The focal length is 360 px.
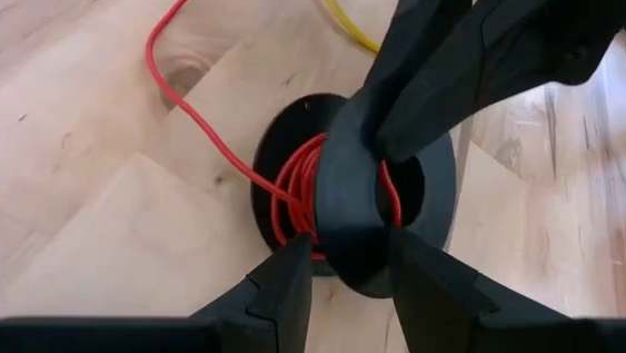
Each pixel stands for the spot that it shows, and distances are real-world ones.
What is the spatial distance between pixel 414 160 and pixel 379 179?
0.019 metres

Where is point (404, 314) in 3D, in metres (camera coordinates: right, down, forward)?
(0.023, 0.034, 0.088)

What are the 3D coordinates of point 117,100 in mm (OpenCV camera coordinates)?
(-68, -26, 125)

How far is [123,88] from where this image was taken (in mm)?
128

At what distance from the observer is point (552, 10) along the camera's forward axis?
4.15 inches

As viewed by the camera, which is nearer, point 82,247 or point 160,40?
point 82,247

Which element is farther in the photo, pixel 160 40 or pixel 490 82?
pixel 160 40

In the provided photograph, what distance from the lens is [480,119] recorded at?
219 millimetres

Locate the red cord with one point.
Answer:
(195,114)

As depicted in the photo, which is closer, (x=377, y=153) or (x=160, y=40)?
(x=377, y=153)

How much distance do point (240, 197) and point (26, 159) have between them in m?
0.065

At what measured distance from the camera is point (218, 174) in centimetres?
13.0

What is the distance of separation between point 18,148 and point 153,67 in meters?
0.052

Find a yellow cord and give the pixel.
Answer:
(343, 17)

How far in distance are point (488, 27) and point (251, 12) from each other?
0.111 metres

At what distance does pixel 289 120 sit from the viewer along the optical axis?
131mm

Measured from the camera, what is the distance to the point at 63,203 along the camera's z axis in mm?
105

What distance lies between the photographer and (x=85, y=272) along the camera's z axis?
10.0 cm

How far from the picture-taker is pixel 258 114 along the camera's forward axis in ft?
0.487

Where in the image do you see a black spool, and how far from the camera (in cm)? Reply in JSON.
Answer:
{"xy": [428, 204], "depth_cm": 12.2}
